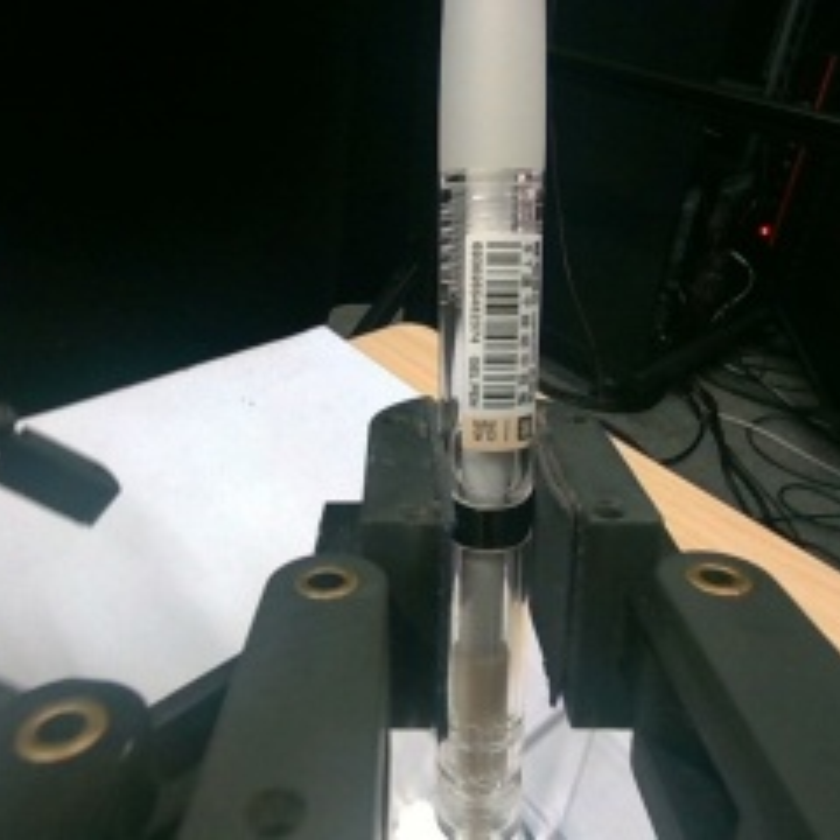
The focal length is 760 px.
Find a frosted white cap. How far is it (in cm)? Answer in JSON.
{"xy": [491, 54], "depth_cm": 8.0}
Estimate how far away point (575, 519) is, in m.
0.079
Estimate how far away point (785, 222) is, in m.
1.846
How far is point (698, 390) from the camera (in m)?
1.755
